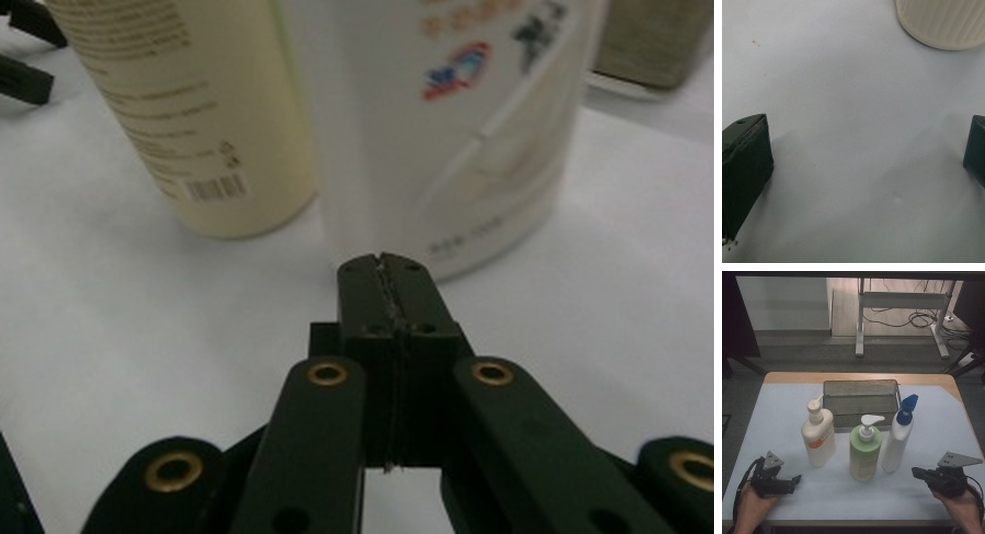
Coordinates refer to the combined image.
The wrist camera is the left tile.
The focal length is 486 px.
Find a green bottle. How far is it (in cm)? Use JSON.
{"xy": [186, 110], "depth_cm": 16.4}
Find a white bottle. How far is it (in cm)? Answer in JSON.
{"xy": [456, 123], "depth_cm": 13.7}
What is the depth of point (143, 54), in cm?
14.8
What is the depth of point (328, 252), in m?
0.20
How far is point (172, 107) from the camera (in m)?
0.16
